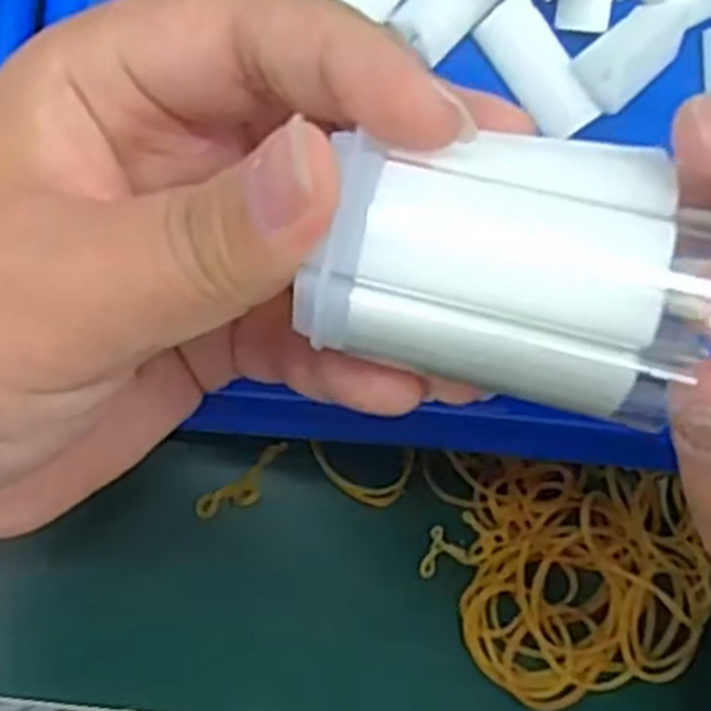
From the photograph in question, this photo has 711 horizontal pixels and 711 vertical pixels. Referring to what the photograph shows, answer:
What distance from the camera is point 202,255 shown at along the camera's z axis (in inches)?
5.82

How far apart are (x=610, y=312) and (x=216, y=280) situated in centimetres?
6.0

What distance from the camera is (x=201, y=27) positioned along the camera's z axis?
0.161 metres

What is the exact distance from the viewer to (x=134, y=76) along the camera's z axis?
167 millimetres

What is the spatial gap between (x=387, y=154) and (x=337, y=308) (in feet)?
0.082

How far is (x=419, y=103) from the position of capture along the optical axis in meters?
0.141

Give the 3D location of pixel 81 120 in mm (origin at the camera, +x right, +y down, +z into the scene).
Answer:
(-50, -43, 169)

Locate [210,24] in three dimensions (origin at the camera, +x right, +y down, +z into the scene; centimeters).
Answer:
(-2.5, -5.6, 16.1)

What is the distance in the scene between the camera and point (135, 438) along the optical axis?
0.212 m

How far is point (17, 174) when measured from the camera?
16.6 centimetres

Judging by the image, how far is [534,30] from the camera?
0.973 feet

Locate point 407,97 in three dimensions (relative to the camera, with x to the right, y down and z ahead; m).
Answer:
(0.007, -0.038, 0.142)

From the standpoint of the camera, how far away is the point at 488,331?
5.92 inches

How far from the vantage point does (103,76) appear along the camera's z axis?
16.8 centimetres

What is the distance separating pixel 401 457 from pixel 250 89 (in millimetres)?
153

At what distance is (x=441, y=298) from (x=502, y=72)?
17.6 centimetres
